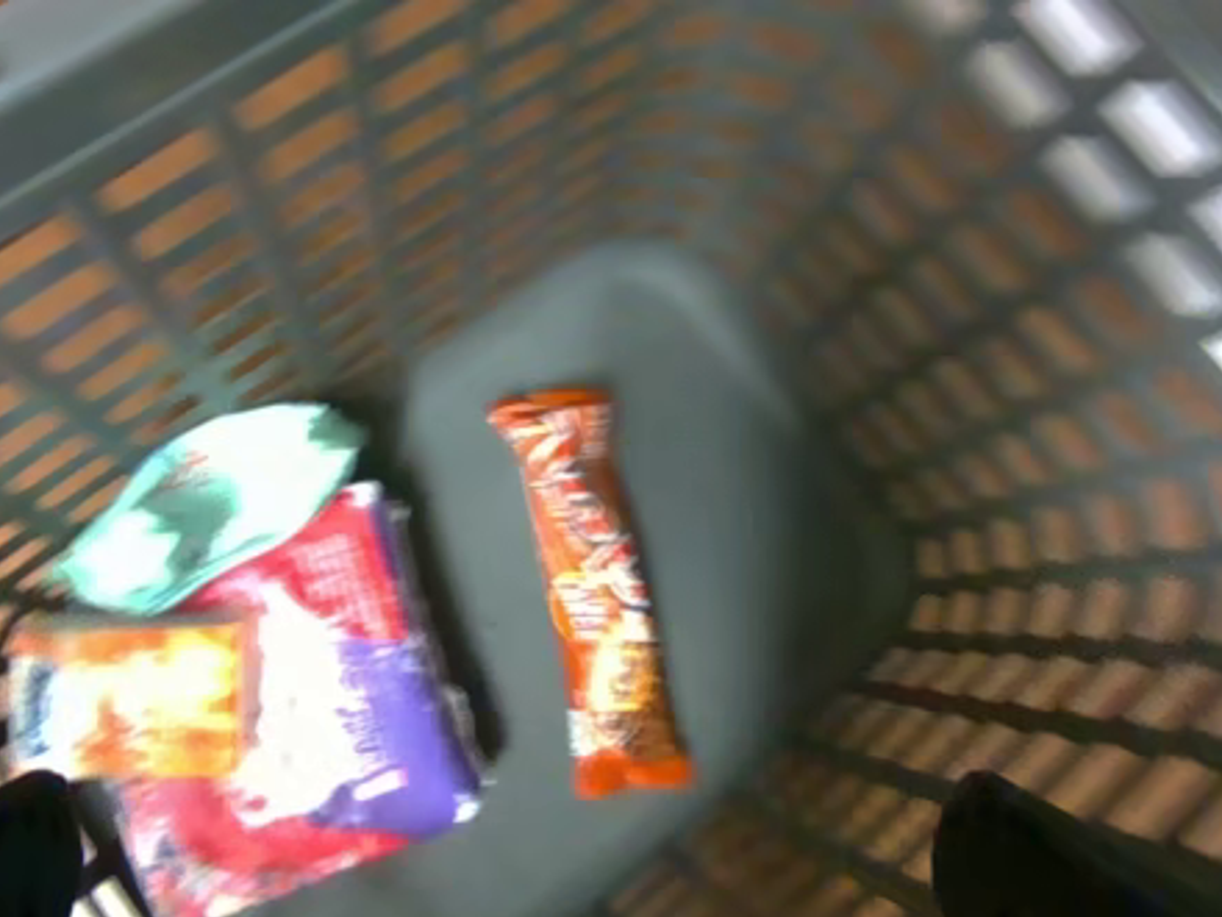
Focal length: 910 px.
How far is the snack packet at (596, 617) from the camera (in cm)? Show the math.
Actual size ≈ 16.9 cm
Edge pixels: (545, 394), (635, 787)
Apparent size = √((635 - 545)² + (787 - 394)²) = 403 px
Distance = focal length · actual size / apparent size = 910 · 16.9 / 403 = 38.2 cm
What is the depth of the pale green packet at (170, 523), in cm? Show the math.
Actual size ≈ 11.4 cm
Edge pixels: (69, 583), (345, 422)
Apparent size = √((345 - 69)² + (583 - 422)²) = 320 px
Distance = focal length · actual size / apparent size = 910 · 11.4 / 320 = 32.4 cm
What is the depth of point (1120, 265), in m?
0.257
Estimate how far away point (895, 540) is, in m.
0.409
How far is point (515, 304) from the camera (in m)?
0.416
